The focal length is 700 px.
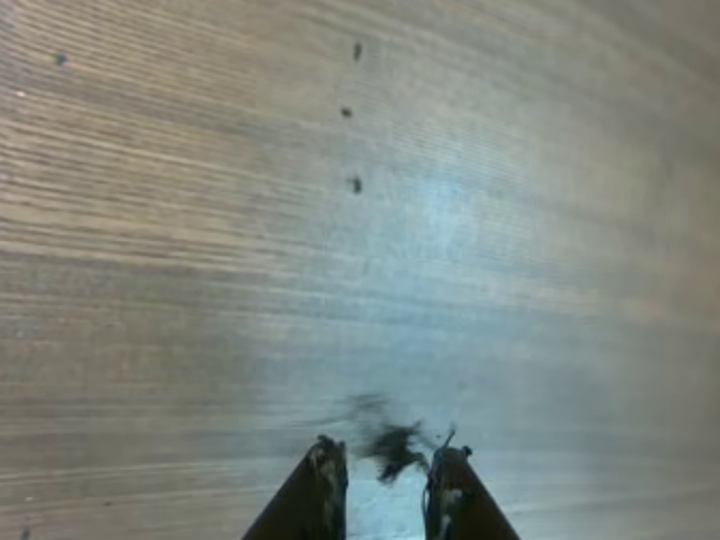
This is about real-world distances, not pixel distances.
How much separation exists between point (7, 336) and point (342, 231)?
0.129m

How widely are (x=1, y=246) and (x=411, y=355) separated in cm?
17.9

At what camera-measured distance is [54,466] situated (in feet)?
0.842

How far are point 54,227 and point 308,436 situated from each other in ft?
0.462

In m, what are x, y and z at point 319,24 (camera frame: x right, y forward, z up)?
(-0.015, 0.262, 0.094)

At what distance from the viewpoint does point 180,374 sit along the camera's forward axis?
272mm

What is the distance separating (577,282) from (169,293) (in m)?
0.223

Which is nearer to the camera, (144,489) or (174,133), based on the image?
(174,133)

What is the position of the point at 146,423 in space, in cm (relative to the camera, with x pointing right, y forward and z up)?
(-8.1, 27.0, -5.8)

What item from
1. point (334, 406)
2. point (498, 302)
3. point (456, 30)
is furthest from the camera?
point (498, 302)

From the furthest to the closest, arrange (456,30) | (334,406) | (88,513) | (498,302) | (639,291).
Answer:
(639,291), (498,302), (334,406), (456,30), (88,513)

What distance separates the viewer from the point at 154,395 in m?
0.269

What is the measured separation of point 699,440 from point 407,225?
32.0cm

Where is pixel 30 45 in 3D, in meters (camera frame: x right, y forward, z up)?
(-0.102, 0.216, 0.070)

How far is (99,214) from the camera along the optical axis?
24.1cm

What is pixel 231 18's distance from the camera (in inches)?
9.65

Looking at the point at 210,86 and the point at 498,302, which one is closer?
the point at 210,86

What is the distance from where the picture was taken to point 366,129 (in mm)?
284

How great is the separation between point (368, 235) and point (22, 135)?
0.138 metres

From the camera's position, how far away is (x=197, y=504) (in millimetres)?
292

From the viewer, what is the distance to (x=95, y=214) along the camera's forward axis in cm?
24.0

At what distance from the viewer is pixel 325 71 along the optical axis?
0.268 m
